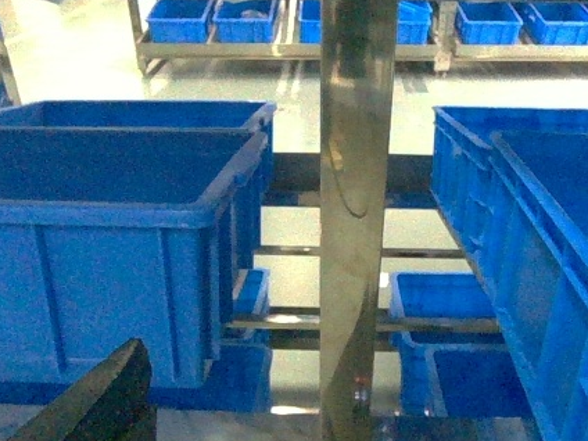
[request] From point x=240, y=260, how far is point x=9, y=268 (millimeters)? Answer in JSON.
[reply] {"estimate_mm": 256}
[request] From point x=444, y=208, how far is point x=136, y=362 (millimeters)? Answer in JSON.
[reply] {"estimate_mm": 843}
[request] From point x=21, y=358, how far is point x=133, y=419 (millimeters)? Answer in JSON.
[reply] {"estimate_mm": 470}
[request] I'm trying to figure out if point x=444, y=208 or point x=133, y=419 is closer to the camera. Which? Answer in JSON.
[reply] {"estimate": "point x=133, y=419"}
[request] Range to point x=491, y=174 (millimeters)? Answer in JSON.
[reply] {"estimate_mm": 667}
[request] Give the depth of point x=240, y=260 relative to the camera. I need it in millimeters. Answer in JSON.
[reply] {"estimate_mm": 664}
